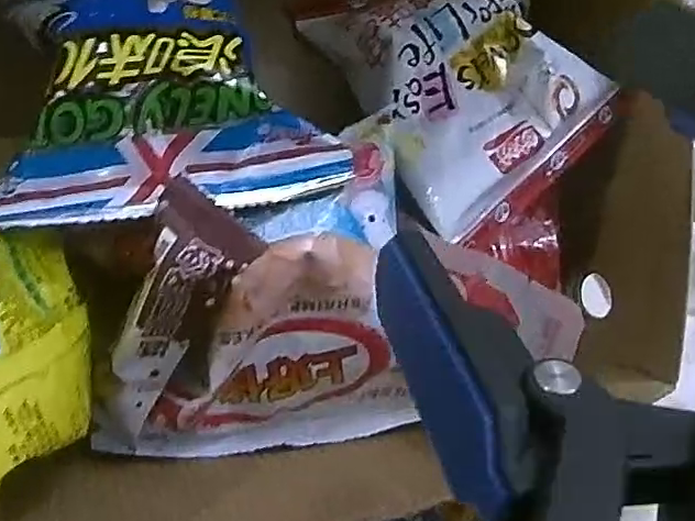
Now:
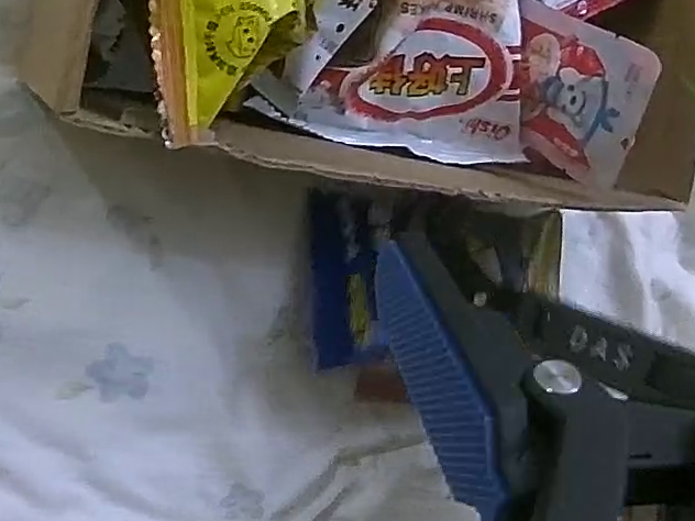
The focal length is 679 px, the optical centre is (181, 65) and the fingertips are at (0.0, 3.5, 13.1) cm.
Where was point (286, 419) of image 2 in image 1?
out of view
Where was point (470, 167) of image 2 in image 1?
[378, 438]
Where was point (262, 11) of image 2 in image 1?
out of view
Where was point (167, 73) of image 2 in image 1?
out of view
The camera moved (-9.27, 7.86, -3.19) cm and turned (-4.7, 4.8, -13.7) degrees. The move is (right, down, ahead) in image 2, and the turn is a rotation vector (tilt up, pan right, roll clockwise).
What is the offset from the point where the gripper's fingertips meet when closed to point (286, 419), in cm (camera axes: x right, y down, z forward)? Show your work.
Match in image 1: out of view, so can't triangulate
Depth by eye: about 23.0 cm
Right of the camera: about 4.0 cm
Down from the camera: about 13.4 cm
Offset = (right, down, depth) - fingertips = (4.0, 13.4, 23.0) - (0.0, 3.5, 13.1) = (4.0, 9.9, 9.9) cm
If I closed now, would that point be between the fingertips? no
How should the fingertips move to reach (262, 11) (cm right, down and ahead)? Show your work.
Match in image 1: out of view, so can't triangulate
Depth by eye: about 15.7 cm
Right of the camera = (x - centre x) * depth / focal length = (262 - 181) * 15.7 / 679 = 1.9 cm
Down from the camera = (y - centre y) * depth / focal length = (11 - 65) * 15.7 / 679 = -1.2 cm
Offset = (right, down, depth) - fingertips = (1.9, -1.2, 15.7) - (0.0, 3.5, 13.1) = (1.9, -4.7, 2.6) cm
If I closed now, would that point be between the fingertips? no
